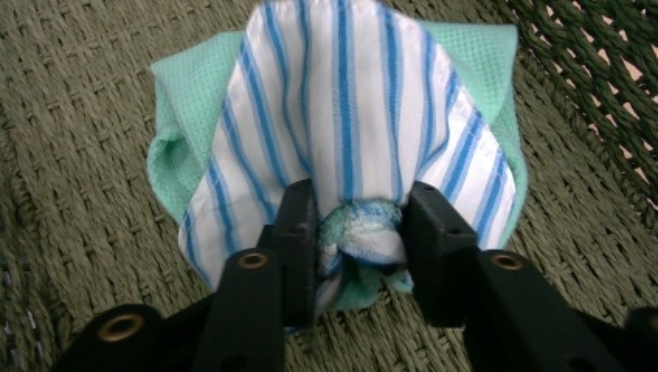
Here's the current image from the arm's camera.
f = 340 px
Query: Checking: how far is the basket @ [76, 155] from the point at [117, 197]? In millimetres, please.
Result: about 30 mm
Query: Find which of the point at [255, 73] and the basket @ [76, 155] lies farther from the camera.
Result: the basket @ [76, 155]
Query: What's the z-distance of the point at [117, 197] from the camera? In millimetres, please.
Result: about 156 mm
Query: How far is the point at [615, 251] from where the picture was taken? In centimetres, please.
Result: about 16 cm
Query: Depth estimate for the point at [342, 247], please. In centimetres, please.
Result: about 9 cm
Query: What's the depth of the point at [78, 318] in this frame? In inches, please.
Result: about 6 in
